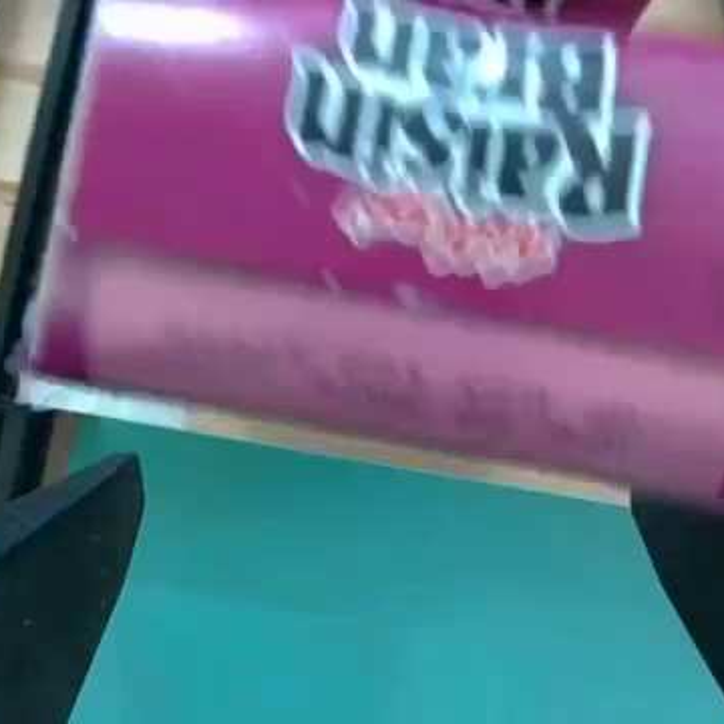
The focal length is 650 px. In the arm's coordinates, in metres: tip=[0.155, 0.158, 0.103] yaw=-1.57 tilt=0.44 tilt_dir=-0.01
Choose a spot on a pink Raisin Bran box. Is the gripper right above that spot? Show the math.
Pink Raisin Bran box: at (453, 230)
Where the gripper would land: (367, 460)
Error right in the picture ~ 0.000 m
Error up in the picture ~ 0.025 m
Picture right, in the arm's axes = (cos(yaw), sin(yaw)) = (cos(-1.57), sin(-1.57)) = (0.001, -1.000)
Picture up, in the arm's axes = (-sin(yaw), cos(yaw)) = (1.000, 0.001)
Move = error right * picture right + error up * picture up = 0.000 * (0.001, -1.000) + 0.025 * (1.000, 0.001) = (0.025, 0.000) m
Target = tip + move = (0.155, 0.158) + (0.025, 0.000) = (0.180, 0.158) m
Length of the move = sqrt(0.025**2 + 0.000**2) = 0.025 m
Lined up (within 0.02 m)? 0.025 >= 0.02, so no
